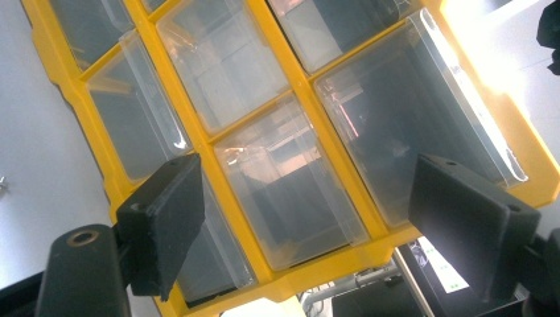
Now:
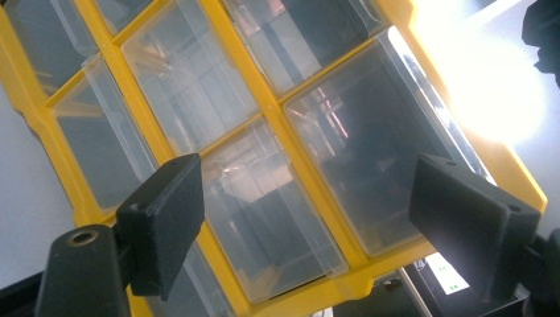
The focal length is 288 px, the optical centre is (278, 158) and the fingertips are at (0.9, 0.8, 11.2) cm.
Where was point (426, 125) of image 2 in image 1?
[455, 107]
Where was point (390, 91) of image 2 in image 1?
[419, 72]
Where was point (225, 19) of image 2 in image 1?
out of view
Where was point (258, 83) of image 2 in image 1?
[289, 61]
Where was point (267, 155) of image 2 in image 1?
[297, 129]
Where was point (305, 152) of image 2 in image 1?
[334, 129]
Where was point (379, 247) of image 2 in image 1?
[400, 219]
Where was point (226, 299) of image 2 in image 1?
[250, 266]
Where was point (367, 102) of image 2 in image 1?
[396, 82]
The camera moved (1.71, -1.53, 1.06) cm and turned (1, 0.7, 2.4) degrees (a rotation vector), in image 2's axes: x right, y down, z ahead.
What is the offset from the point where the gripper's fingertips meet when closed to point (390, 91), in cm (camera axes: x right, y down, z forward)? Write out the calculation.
Match in image 1: (419, 72)
Lens distortion: small
With the camera's turn undone = (419, 72) rotated by (-1, -0.7, -2.4) degrees = (410, 72)
Shift in x = 410 - 390 = 20 px
Pixels from centre = 410 - 278 = 132 px
Depth = (focal length * move right - pixels from centre * move ahead) / shift = (288 * 1.71 - 132 * 1.06) / 20 = (492.48 - 139.92) / 20 = 352.56 / 20 = 17.6 cm
Right of the camera = (x - centre x) * depth / focal length = (390 - 278) * 17.6 / 288 = 6.8 cm
Down from the camera = (y - centre y) * depth / focal length = (91 - 158) * 17.6 / 288 = -4.1 cm
Offset = (right, down, depth) - fingertips = (6.8, -4.1, 17.6) - (0.9, 0.8, 11.2) = (5.9, -4.9, 6.4) cm
If I closed now, would that point be between the fingertips? no
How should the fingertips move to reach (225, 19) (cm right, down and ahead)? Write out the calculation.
Match in image 1: out of view, so can't triangulate
Depth by eye: about 20.4 cm
Right of the camera: about -3.8 cm
Down from the camera: about -10.0 cm
Offset = (right, down, depth) - fingertips = (-3.8, -10.0, 20.4) - (0.9, 0.8, 11.2) = (-4.7, -10.8, 9.2) cm
If I closed now, would that point be between the fingertips? no
